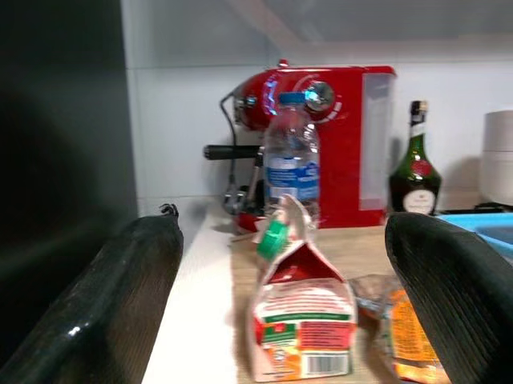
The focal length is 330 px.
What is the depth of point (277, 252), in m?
0.217
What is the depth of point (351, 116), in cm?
49.2
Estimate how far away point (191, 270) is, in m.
0.405
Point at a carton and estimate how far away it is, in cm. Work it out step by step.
Position in the image: (303, 320)
Edge pixels: (256, 291), (346, 282)
Size in the image = sqrt((346 - 256)^2 + (291 - 282)^2) = 90 px
Actual size ≈ 5.9 cm
Depth = focal length * actual size / size in the image = 330 * 5.9 / 90 = 21.6 cm
